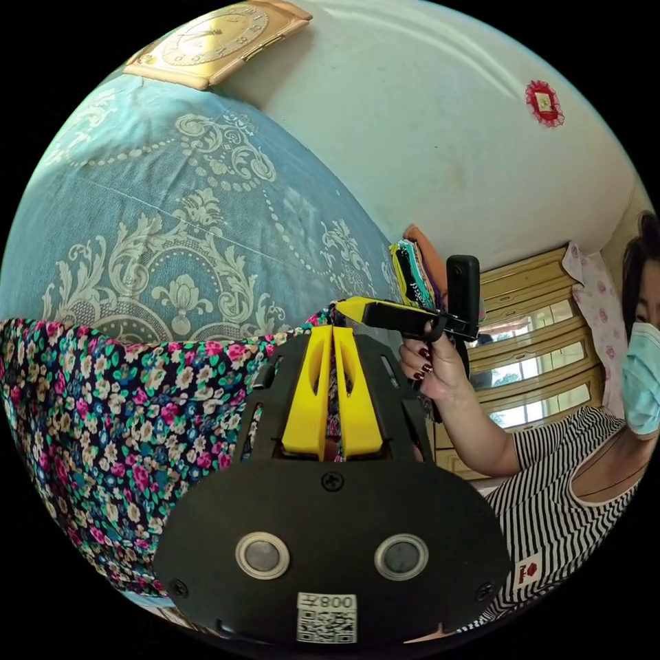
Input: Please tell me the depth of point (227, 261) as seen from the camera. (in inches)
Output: around 7.9 inches
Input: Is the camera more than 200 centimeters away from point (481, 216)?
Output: no
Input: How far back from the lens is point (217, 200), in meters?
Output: around 0.195 meters
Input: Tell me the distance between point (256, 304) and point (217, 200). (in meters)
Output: around 0.161 meters
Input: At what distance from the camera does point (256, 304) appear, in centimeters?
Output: around 22.6 centimeters
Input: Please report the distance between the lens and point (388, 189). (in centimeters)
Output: around 65.4 centimeters
